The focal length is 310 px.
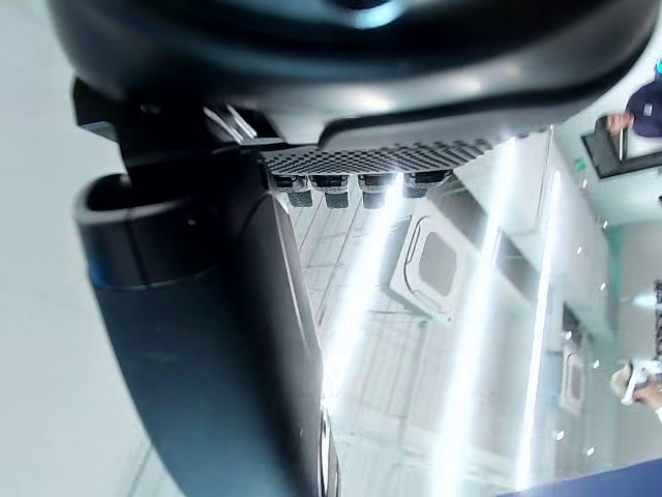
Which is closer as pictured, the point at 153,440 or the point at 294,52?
the point at 294,52

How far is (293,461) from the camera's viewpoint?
69mm

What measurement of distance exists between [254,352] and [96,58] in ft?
0.171

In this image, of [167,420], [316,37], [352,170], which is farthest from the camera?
[352,170]

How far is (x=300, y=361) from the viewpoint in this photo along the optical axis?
71mm

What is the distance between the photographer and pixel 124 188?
0.050 metres

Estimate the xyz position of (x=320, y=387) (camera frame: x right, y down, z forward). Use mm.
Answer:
(-5, 38, 87)

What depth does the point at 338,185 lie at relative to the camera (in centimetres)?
11.6

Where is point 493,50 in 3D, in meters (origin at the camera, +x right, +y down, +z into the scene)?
(0.021, -0.027, 0.042)

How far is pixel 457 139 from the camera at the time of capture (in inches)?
2.38

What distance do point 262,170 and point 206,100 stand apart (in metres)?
0.017

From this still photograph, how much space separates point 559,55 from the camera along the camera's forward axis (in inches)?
1.70

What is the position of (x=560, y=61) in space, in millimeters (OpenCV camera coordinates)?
(31, -27, 44)

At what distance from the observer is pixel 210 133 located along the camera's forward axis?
0.049m

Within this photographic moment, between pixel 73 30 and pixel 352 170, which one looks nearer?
pixel 73 30

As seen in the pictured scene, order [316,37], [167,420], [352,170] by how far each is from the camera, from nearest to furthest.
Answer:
[316,37], [167,420], [352,170]

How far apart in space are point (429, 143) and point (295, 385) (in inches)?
2.28

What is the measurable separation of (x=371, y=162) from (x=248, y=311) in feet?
0.155

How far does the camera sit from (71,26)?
0.042 m

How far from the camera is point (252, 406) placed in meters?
0.061

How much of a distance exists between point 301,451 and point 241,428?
1.7cm

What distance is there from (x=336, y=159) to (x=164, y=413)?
0.065m

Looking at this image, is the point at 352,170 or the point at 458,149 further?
the point at 352,170
